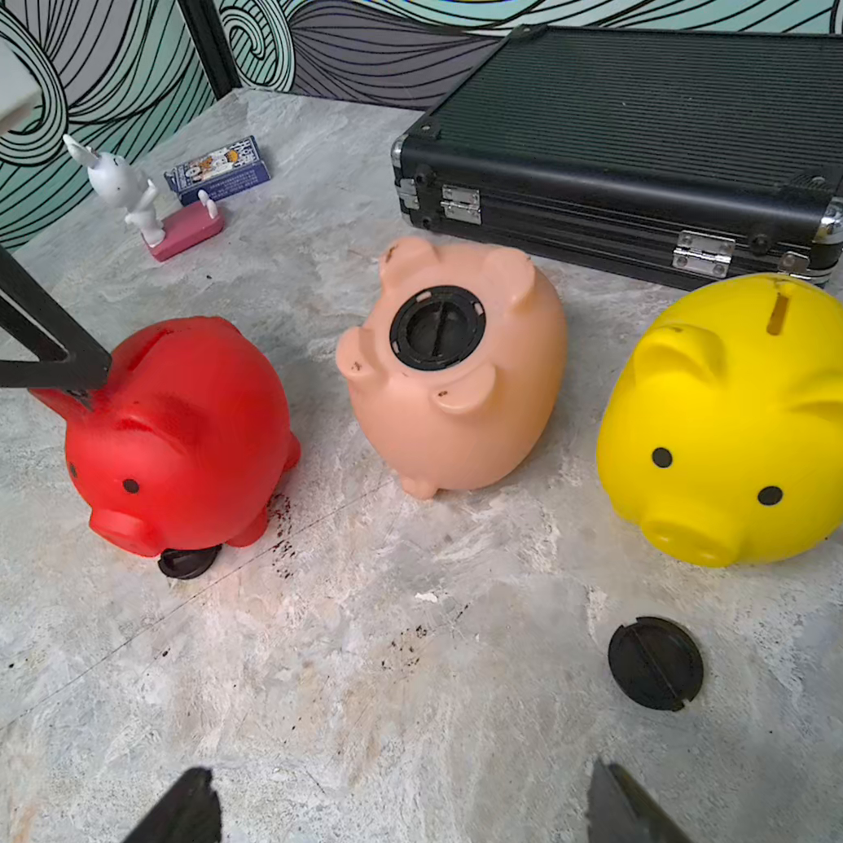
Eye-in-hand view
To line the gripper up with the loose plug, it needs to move 5 inches right.
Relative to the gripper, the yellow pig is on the right.
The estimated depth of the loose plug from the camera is 10 inches.
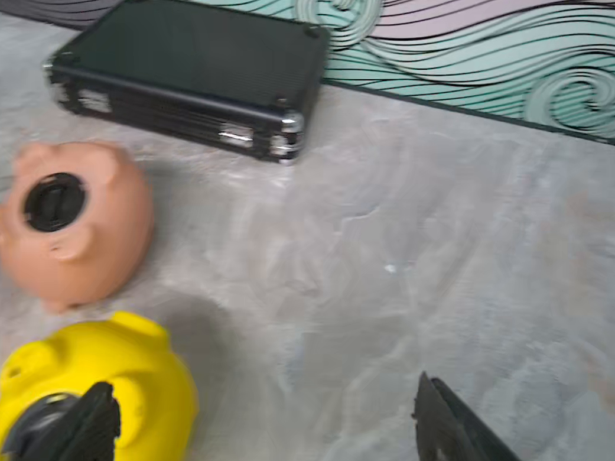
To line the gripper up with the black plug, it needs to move 6 inches left.
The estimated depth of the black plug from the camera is 11 inches.
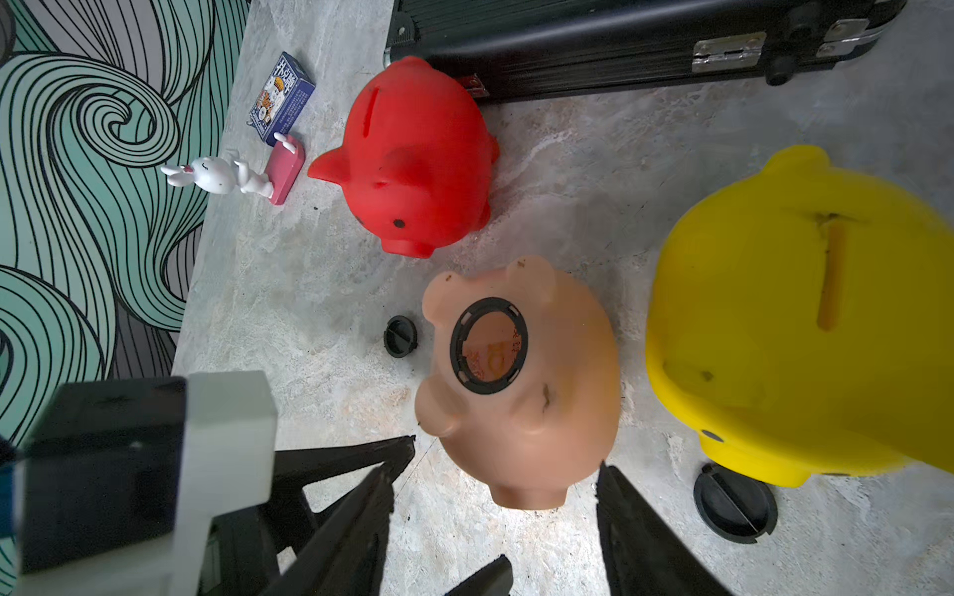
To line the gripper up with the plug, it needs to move 5 inches right.
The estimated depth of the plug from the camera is 7 inches.
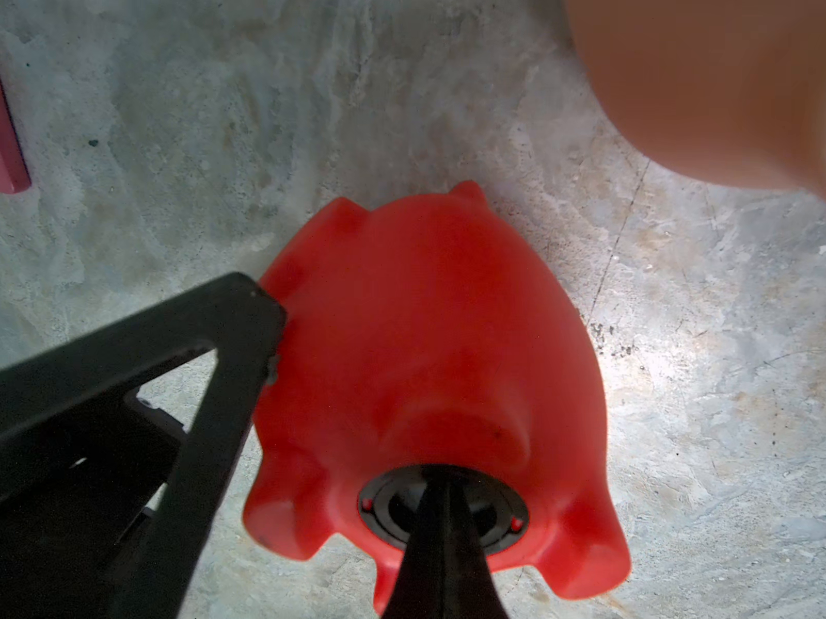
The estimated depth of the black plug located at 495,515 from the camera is 3 inches.
